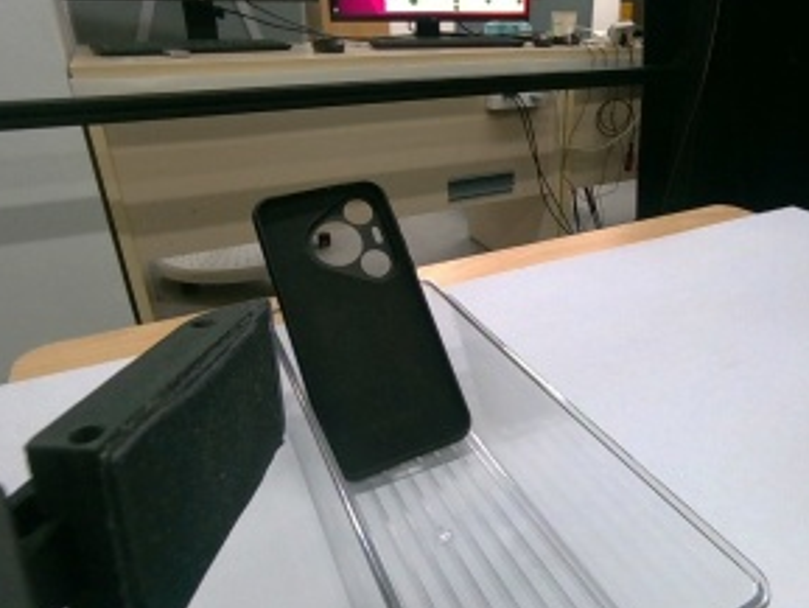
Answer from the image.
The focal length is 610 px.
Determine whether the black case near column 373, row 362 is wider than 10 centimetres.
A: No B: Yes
A
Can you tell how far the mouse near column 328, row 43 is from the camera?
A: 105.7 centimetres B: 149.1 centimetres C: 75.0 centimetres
B
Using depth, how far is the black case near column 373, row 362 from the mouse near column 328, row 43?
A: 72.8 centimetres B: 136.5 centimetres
B
